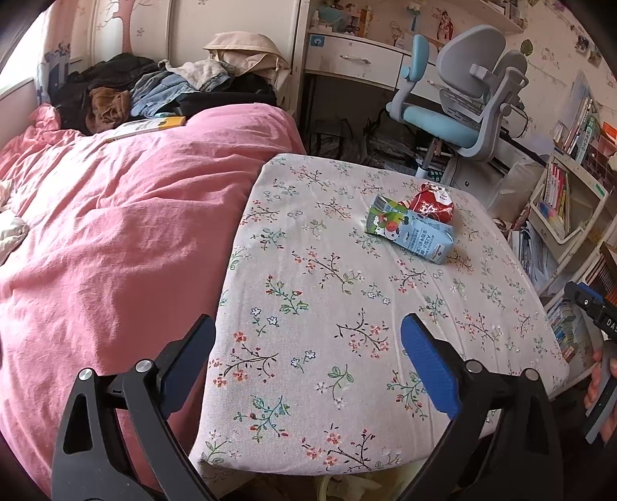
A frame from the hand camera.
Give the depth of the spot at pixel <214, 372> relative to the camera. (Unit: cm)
16.4

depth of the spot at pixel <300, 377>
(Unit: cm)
17.3

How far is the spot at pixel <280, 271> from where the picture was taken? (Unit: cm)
25.0

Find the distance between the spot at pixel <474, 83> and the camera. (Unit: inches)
18.1

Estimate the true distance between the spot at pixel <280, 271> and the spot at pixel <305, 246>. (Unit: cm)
5.0

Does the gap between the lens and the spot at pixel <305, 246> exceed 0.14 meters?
Yes

